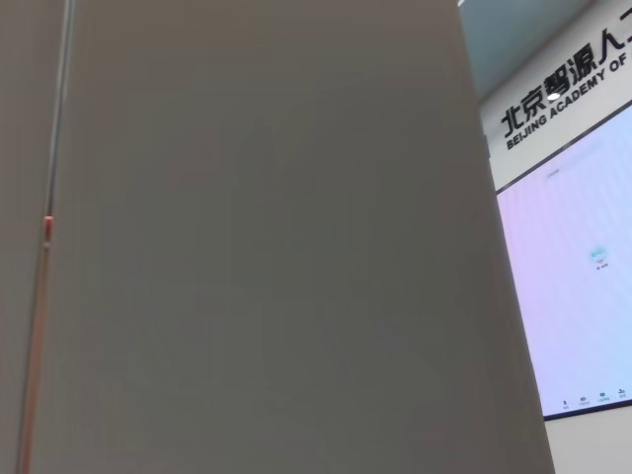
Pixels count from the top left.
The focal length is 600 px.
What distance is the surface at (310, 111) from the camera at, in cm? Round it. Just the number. 52
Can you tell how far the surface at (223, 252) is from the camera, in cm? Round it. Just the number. 44
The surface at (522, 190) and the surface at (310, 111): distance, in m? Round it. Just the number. 5.35
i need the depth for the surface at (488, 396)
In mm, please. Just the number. 512
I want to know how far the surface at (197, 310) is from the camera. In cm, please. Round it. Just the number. 42
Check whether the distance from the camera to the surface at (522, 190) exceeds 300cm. Yes.
